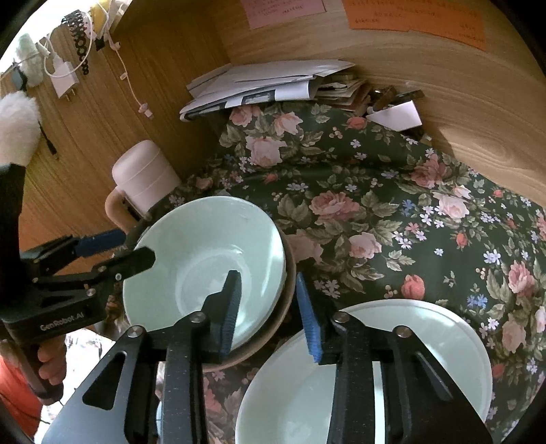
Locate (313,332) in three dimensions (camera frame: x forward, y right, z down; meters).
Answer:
(0.078, 0.019, 0.044)

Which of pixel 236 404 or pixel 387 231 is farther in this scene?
pixel 387 231

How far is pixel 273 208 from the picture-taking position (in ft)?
0.90

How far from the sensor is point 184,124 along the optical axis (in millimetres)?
318

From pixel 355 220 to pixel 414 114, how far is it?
15.7 cm

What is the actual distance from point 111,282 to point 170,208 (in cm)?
18.1

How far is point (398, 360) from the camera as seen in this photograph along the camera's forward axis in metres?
0.05

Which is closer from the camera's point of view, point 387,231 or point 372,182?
point 387,231

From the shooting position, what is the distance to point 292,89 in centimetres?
18.9

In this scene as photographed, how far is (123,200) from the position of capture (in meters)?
0.26

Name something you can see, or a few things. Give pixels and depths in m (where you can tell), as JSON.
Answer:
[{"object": "pink lidded jug", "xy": [143, 174], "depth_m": 0.235}, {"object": "pale green bowl", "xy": [205, 253], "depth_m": 0.211}, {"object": "brown bowl", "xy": [288, 301]}]

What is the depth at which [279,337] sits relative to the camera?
16.3 centimetres

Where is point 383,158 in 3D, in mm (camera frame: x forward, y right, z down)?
(220, 142, -83)

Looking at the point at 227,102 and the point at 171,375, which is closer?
the point at 171,375

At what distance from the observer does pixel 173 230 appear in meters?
0.20

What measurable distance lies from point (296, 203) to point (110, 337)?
33.8cm

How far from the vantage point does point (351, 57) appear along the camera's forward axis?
222 millimetres

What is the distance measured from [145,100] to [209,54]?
0.537 ft
